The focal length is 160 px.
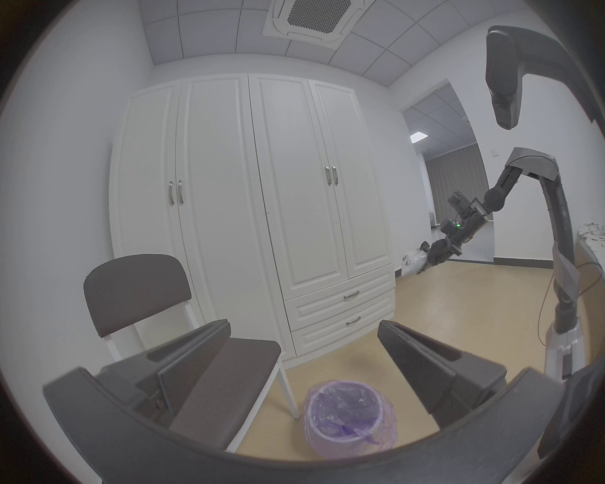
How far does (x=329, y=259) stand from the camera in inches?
34.62

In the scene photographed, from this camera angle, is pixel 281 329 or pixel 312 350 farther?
pixel 312 350

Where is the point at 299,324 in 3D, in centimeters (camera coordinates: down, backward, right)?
(43.6, -82.2, -1.4)

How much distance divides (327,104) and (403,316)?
5.297 ft

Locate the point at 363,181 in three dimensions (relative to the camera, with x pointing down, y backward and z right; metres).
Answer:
(-0.390, -0.953, 0.388)

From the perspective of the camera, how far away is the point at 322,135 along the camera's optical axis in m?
0.848

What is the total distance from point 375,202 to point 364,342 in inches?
36.11

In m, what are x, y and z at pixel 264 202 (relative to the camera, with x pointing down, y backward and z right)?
(-0.194, -0.750, -0.179)

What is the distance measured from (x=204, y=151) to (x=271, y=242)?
0.551m

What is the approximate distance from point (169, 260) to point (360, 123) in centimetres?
135.5

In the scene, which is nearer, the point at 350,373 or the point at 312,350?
the point at 350,373

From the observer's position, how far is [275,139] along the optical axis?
758 millimetres

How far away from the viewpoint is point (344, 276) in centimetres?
91.3

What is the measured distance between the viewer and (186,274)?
24.82 inches

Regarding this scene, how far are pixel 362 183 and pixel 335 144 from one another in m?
0.294

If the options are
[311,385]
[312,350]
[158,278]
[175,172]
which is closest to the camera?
[158,278]

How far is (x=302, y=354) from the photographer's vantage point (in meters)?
0.833

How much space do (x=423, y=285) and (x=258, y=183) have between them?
5.891 ft

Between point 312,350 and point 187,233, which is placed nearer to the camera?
point 187,233

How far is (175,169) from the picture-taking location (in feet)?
1.960

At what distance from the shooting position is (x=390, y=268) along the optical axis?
103.8 cm

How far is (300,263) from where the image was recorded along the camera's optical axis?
0.822m

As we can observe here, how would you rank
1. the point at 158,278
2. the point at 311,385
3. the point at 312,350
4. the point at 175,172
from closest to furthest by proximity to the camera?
the point at 158,278 → the point at 175,172 → the point at 311,385 → the point at 312,350
